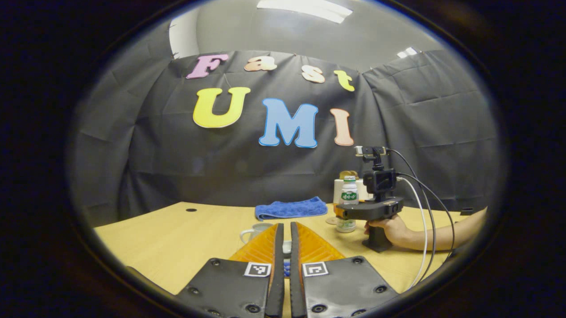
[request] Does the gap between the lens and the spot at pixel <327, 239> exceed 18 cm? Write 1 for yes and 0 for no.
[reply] 1
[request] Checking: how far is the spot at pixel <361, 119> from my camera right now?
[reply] about 94.3 cm
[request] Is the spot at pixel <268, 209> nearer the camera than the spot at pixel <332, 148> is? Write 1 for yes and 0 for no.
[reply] 1
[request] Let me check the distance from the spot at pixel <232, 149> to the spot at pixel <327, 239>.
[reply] about 66.8 cm
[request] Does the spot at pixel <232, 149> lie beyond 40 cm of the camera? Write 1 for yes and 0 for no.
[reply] 1
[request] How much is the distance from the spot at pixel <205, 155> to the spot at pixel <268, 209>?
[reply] about 47.7 cm
